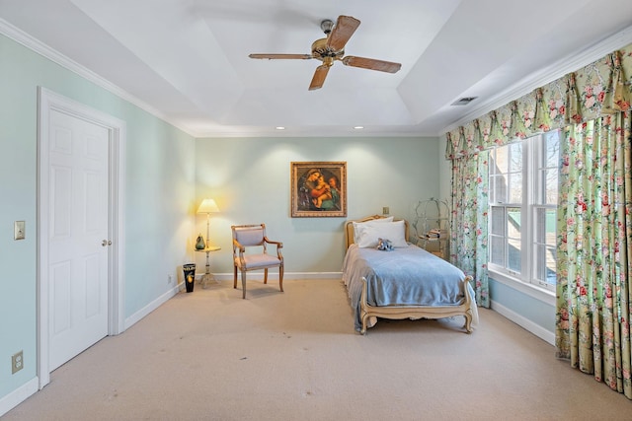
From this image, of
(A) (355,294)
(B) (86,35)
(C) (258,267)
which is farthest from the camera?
(C) (258,267)

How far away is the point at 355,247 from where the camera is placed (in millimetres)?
4582

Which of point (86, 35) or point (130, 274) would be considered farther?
point (130, 274)

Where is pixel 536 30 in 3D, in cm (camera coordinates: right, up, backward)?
(155, 127, -210)

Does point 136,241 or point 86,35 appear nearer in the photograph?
point 86,35

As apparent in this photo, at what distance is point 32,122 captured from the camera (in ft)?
7.10

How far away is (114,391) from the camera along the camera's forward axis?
2160 mm

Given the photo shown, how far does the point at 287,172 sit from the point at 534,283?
12.3 ft

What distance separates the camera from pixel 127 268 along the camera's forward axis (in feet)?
10.8

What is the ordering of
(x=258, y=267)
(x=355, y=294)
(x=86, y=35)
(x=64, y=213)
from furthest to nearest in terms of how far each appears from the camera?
(x=258, y=267) → (x=355, y=294) → (x=64, y=213) → (x=86, y=35)

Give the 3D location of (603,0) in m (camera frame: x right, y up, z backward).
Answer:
(1.65, 1.21, -1.71)

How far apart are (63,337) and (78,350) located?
23 cm

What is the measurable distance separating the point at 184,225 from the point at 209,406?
3.20 metres

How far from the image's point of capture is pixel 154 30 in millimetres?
2398

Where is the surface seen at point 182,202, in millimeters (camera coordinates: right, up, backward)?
(-2078, 123, -4645)

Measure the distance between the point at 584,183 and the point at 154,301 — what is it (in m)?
4.61

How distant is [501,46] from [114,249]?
4.04 m

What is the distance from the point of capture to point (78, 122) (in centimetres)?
268

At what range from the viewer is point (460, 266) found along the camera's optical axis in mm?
4230

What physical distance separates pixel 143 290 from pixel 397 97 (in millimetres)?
4255

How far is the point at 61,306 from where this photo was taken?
2.53 metres

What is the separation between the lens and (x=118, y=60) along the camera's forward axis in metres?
2.48

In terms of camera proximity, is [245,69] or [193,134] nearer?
[245,69]
